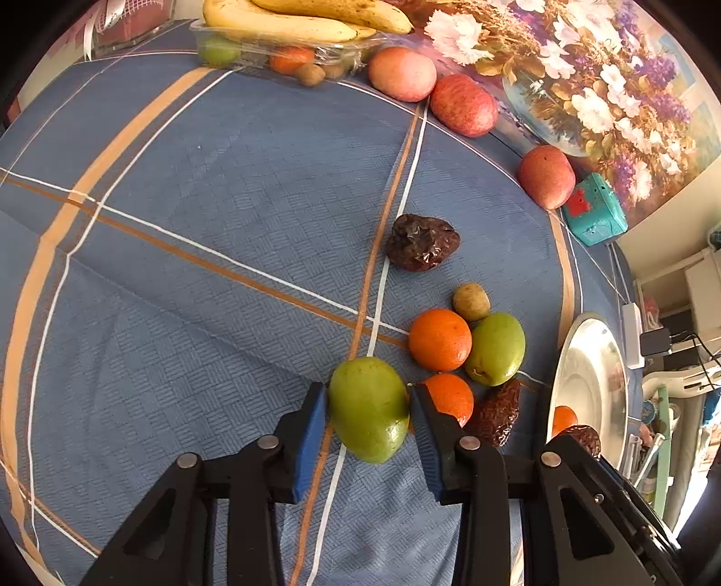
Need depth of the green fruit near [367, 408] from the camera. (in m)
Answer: Around 0.112 m.
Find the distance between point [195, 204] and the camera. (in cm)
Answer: 13.3 cm, roughly.
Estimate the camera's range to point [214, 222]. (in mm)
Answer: The camera is 136 mm from point [214, 222].
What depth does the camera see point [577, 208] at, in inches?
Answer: It's 11.2 in away.
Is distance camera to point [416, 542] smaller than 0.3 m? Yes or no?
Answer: Yes.
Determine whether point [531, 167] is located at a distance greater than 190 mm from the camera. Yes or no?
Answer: Yes.
